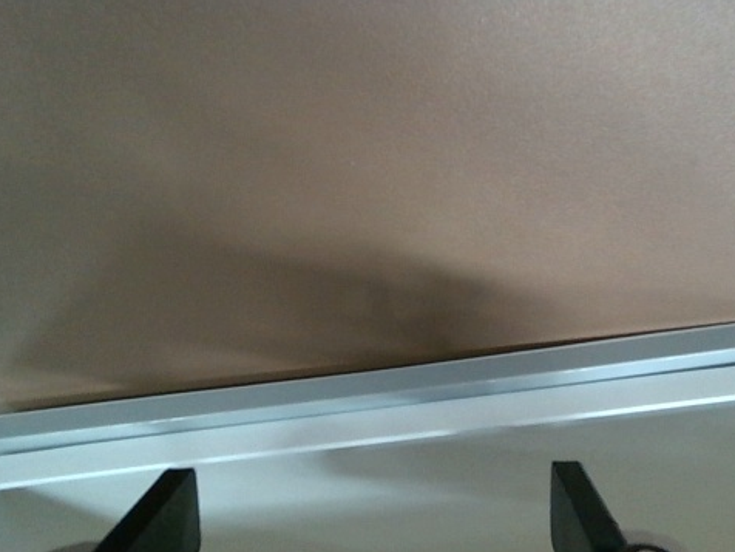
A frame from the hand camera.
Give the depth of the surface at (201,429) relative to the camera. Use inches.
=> About 7.3in
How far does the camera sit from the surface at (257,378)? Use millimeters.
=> About 198mm
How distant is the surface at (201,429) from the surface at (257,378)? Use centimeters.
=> About 2.3cm
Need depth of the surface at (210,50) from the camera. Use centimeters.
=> About 13.7cm
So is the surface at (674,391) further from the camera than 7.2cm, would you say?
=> Yep
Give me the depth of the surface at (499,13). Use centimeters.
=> About 12.9cm
